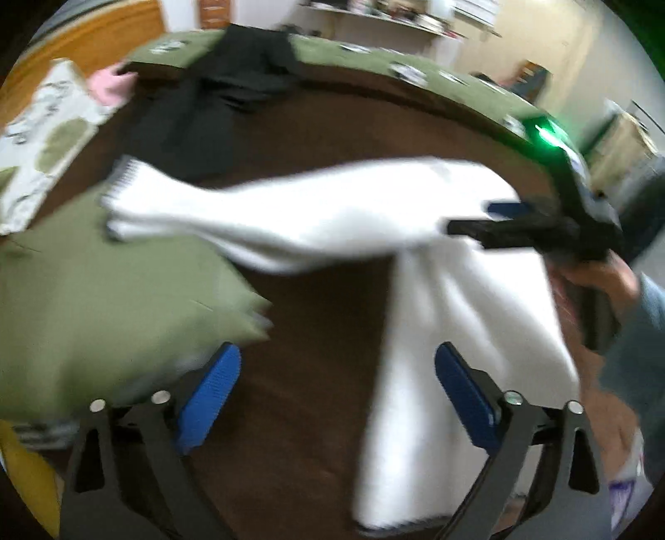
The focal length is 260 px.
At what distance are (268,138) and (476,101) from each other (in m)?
0.593

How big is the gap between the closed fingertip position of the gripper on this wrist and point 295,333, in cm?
12.4

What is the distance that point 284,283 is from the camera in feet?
0.890

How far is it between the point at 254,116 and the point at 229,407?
536 mm

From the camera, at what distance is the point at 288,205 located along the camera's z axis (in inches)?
11.53

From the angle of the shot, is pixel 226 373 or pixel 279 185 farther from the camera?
pixel 279 185

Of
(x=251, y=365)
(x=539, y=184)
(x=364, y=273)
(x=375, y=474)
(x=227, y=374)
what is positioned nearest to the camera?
(x=227, y=374)

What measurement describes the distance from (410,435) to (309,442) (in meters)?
0.092

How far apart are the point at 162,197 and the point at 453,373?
0.902 feet

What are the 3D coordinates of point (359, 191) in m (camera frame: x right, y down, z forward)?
(0.034, -0.113, 0.332)

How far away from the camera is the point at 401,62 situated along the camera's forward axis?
0.517m

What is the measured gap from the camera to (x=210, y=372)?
8.4 centimetres

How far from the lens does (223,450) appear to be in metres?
0.175

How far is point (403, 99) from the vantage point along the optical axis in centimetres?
55.2

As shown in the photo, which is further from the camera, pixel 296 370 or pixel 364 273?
pixel 364 273

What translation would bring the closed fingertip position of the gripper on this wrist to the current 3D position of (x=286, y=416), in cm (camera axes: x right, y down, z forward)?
(-4.3, 9.5, 7.2)

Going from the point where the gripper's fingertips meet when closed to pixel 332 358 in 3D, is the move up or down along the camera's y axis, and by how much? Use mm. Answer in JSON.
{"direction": "down", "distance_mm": 47}

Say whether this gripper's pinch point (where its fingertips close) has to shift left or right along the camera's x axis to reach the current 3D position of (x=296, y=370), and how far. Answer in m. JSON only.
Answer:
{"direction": "left", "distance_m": 0.035}

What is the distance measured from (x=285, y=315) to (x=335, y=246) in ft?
0.303

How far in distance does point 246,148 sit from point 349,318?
346 millimetres

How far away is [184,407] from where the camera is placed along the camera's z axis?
0.063 metres

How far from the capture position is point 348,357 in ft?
0.787

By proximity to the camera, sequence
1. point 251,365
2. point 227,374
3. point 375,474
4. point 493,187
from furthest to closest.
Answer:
point 493,187
point 251,365
point 375,474
point 227,374

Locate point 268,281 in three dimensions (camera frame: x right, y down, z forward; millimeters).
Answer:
(-71, 8, 270)

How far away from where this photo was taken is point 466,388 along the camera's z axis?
3.06 inches

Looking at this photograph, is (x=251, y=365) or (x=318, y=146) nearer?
(x=251, y=365)

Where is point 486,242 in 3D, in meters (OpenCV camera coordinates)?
(0.116, -0.024, 0.168)
